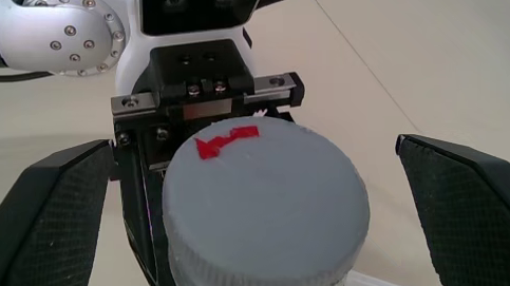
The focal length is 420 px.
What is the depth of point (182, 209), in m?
0.085
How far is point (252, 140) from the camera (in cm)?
10.1
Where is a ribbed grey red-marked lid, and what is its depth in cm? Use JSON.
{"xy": [265, 203], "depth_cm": 8.8}
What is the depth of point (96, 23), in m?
0.206
